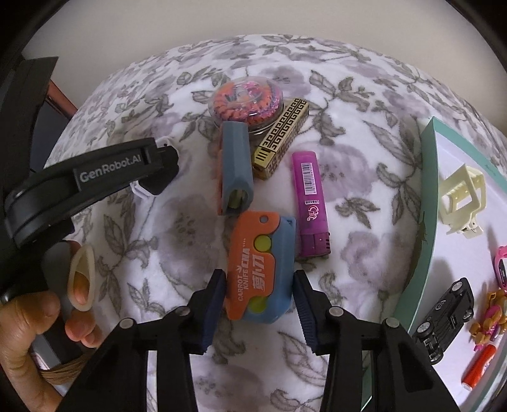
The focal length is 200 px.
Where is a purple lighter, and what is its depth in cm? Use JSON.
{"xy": [312, 219], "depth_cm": 12.7}
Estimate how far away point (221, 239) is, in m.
0.145
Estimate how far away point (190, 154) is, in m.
0.174
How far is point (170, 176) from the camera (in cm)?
16.4
